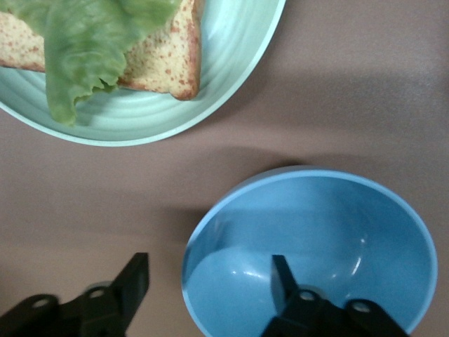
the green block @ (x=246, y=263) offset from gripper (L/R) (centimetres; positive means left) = No green block in view
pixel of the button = Can't see any button
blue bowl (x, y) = (x=330, y=225)
